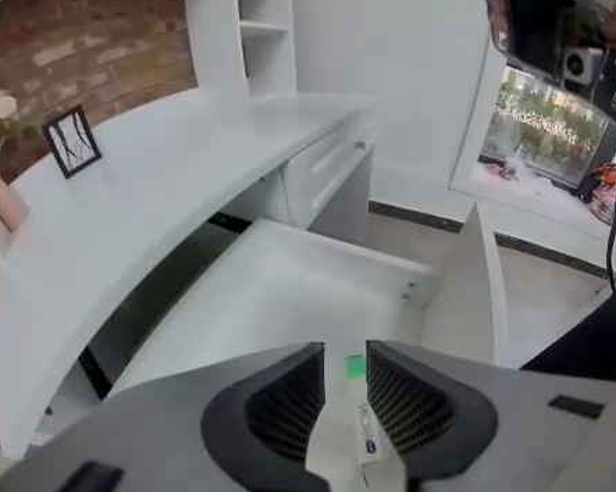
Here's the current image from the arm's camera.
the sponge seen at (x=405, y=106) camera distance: not in frame
pixel of the open drawer: (x=302, y=282)
